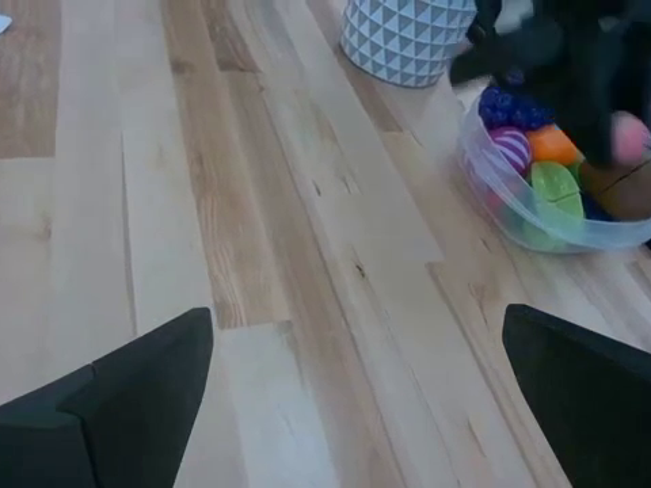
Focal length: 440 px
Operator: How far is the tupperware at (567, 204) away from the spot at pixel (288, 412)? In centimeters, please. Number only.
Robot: 26.3
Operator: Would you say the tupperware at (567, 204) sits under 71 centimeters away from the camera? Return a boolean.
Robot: true
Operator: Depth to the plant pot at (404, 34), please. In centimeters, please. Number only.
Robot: 43.0
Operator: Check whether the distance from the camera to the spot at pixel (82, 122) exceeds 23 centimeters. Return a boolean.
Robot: true
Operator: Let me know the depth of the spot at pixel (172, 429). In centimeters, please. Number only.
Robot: 8.3
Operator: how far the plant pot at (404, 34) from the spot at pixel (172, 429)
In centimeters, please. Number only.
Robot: 43.4
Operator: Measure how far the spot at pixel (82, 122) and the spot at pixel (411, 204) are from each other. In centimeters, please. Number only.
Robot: 26.0
